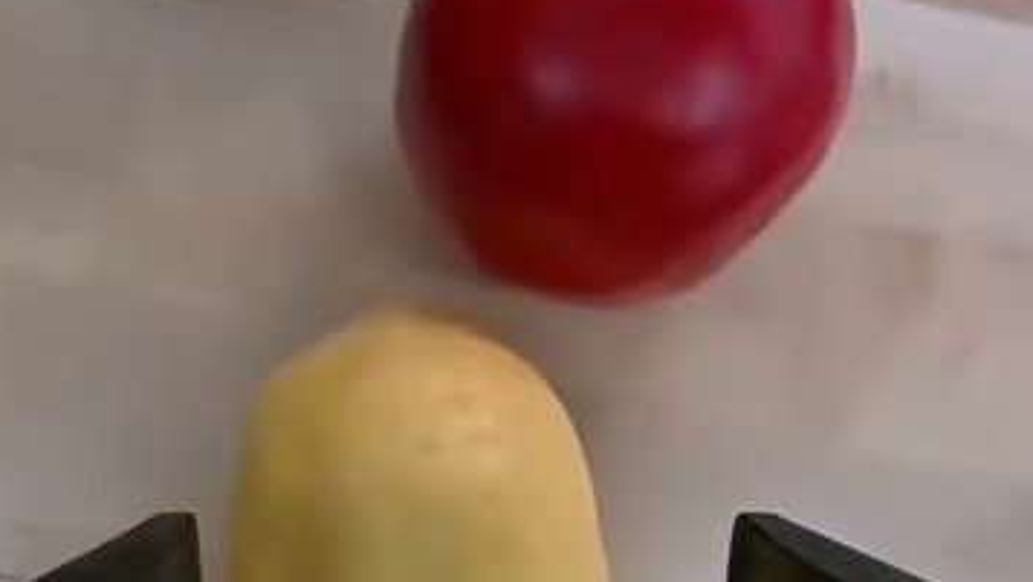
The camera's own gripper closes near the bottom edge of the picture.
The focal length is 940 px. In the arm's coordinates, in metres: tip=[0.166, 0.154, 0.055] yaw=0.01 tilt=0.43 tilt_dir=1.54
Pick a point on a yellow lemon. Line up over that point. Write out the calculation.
Yellow lemon: pixel (423, 566)
Going straight down, the gripper lands at: (464, 551)
Offset right in the image ≈ -0.006 m
Offset up in the image ≈ -0.002 m
Image right, in the arm's axes = (cos(yaw), sin(yaw)) = (cos(0.01), sin(0.01)) = (1.000, 0.010)
Image up, in the arm's axes = (-sin(yaw), cos(yaw)) = (-0.010, 1.000)
Move = offset right × image right + offset up × image up = -0.006 × (1.000, 0.010) + (-0.002) × (-0.010, 1.000) = (-0.006, -0.002) m
New position = tip + move = (0.166, 0.154) + (-0.006, -0.002) = (0.160, 0.152) m
Length of the move = √((-0.006)² + (-0.002)²) = 0.006 m
Lined up already (within 0.02 m)? 0.006 < 0.02, so yes
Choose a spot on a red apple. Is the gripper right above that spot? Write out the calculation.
Red apple: pixel (623, 70)
Going straight down, the gripper lands at: (464, 551)
Offset right in the image ≈ 0.021 m
Offset up in the image ≈ 0.064 m
Image right, in the arm's axes = (cos(yaw), sin(yaw)) = (cos(0.01), sin(0.01)) = (1.000, 0.010)
Image up, in the arm's axes = (-sin(yaw), cos(yaw)) = (-0.010, 1.000)
Move = offset right × image right + offset up × image up = 0.021 × (1.000, 0.010) + 0.064 × (-0.010, 1.000) = (0.020, 0.064) m
New position = tip + move = (0.166, 0.154) + (0.020, 0.064) = (0.186, 0.218) m
Length of the move = √(0.020² + 0.064²) = 0.067 m
Lined up (within 0.02 m)? 0.067 ≥ 0.02, so no
